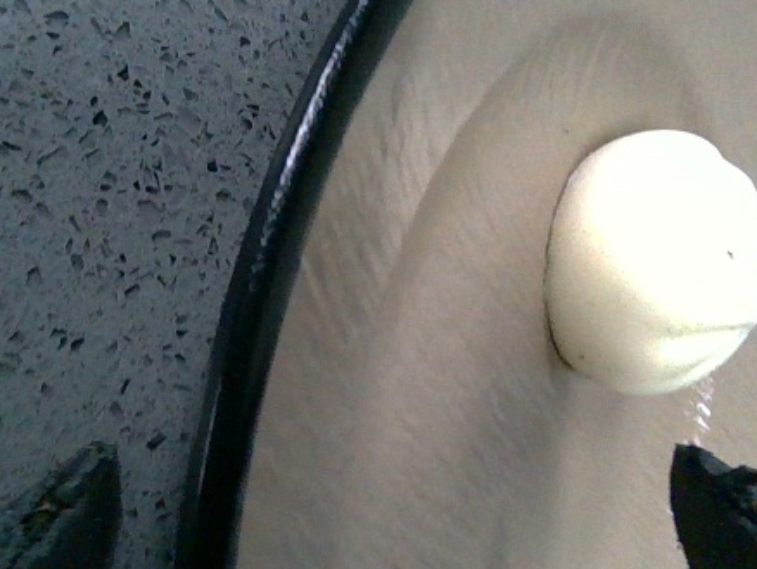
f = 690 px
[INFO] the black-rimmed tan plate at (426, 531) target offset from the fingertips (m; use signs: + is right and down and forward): [0.01, 0.03, 0.01]
